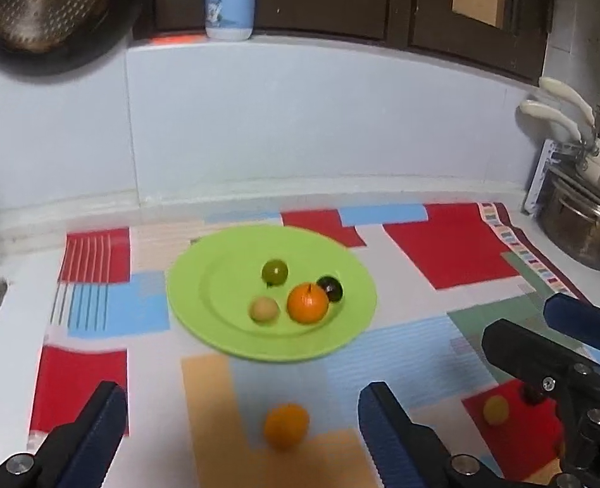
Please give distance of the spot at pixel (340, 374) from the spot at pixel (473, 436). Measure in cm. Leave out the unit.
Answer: 13.6
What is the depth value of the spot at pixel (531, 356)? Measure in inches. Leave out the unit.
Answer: 4.7
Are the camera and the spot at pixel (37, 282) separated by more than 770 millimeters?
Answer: No.
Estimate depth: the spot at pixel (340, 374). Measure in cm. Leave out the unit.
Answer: 33.3
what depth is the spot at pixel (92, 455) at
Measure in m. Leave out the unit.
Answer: 0.072
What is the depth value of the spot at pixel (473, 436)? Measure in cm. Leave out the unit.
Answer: 28.5
